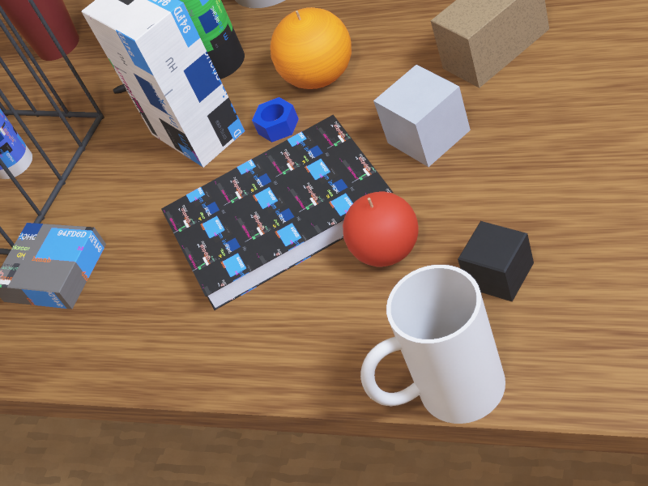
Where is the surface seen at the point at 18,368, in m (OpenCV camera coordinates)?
(-0.282, 0.115, 0.961)

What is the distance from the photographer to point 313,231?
0.93 m

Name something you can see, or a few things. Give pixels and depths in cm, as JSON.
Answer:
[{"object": "block", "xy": [422, 115], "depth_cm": 93.7}, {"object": "book", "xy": [271, 211], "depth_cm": 96.4}, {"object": "box", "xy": [486, 35], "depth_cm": 98.8}]

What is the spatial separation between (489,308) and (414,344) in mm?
153

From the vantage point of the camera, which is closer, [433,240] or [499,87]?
[433,240]

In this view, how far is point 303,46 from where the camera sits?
1.03 m

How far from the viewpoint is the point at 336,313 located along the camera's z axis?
897 millimetres

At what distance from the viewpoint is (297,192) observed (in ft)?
3.18

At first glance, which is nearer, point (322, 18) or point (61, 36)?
point (322, 18)

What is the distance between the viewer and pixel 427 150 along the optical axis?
961 mm

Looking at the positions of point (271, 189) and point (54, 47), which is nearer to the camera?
point (271, 189)

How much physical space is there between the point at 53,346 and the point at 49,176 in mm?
235

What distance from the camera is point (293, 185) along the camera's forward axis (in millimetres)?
978

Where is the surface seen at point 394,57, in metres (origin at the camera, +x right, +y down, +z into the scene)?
(0.073, -0.194, 1.087)

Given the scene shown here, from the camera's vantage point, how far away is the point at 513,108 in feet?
3.25

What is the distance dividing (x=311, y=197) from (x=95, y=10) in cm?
27.2

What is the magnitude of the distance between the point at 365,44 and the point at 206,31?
0.17 meters

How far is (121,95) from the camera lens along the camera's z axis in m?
1.18
